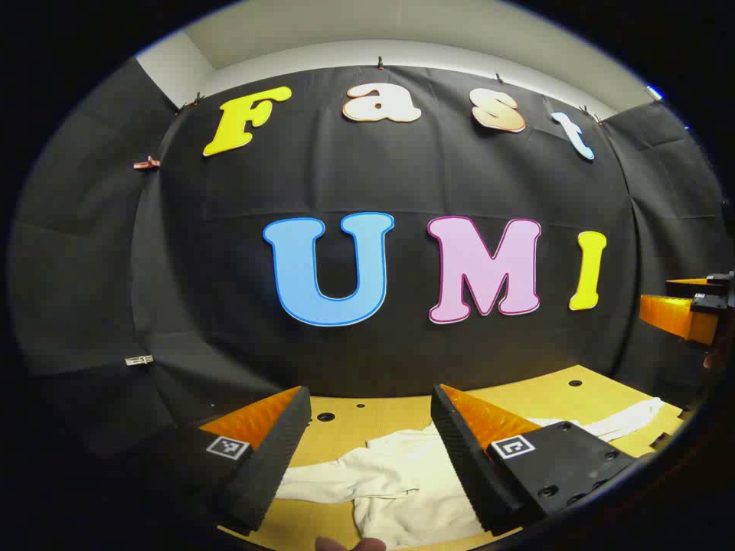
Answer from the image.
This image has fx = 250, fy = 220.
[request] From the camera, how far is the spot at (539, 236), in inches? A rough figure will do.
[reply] approx. 23 inches
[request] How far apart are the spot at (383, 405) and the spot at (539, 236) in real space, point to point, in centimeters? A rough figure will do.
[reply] approx. 76 centimeters
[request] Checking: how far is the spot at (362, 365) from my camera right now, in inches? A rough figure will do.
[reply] approx. 26 inches
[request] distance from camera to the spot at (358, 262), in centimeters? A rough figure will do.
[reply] approx. 61 centimeters
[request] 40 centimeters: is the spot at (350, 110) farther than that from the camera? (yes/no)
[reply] yes
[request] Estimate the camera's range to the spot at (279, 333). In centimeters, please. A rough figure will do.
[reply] approx. 64 centimeters
